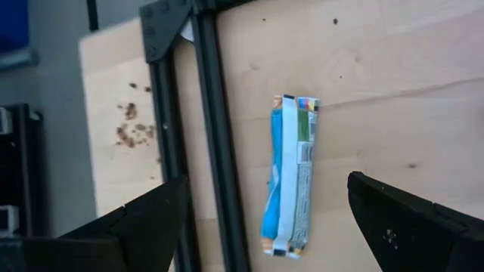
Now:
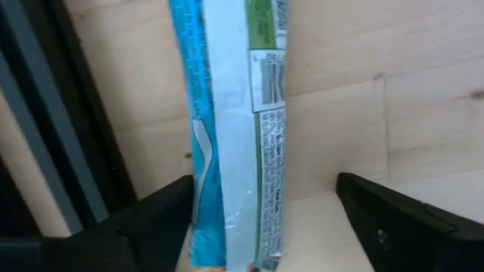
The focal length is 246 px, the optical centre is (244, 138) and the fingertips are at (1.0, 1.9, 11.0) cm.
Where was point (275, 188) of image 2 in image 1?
[305, 199]
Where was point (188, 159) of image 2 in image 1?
[267, 184]
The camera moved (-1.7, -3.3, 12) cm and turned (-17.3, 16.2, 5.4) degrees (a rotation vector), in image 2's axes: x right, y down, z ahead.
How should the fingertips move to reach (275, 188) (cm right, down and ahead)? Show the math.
In image 1: (305, 199)
Lens distortion: small
Without the rotation = (305, 199) rotated by (17.3, -16.2, -5.4) degrees = (235, 120)
Shift in y = 120 - 188 = -68 px
Pixels from centre = 120 - 138 = -18 px
Depth = (focal length · move down - pixels from centre · move ahead) / shift = (246 · (-3.3) - (-18) · 12) / (-68) = (-811.8 - (-216)) / (-68) = -595.8 / (-68) = 8.8 cm
Right of the camera = (x - centre x) · depth / focal length = (275 - 244) · 8.8 / 246 = 1.1 cm
Down from the camera = (y - centre y) · depth / focal length = (188 - 138) · 8.8 / 246 = 1.8 cm
Offset = (right, down, depth) - fingertips = (1.1, 1.8, 8.8) - (1.0, 1.9, 11.0) = (0.1, -0.1, -2.2) cm
Would closing now pinch that exact spot? yes
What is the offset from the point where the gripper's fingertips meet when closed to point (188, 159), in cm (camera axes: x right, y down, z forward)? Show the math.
In image 1: (267, 184)
Lens distortion: small
Without the rotation = (267, 184) rotated by (17.3, -16.2, -5.4) degrees = (197, 110)
Shift in y = 110 - 159 = -49 px
Pixels from centre = 110 - 138 = -28 px
Depth = (focal length · move down - pixels from centre · move ahead) / shift = (246 · (-3.3) - (-28) · 12) / (-49) = (-811.8 - (-336)) / (-49) = -475.8 / (-49) = 9.7 cm
Right of the camera = (x - centre x) · depth / focal length = (188 - 244) · 9.7 / 246 = -2.2 cm
Down from the camera = (y - centre y) · depth / focal length = (159 - 138) · 9.7 / 246 = 0.8 cm
Offset = (right, down, depth) - fingertips = (-2.2, 0.8, 9.7) - (1.0, 1.9, 11.0) = (-3.2, -1.1, -1.3) cm
Would closing now pinch that exact spot? maybe
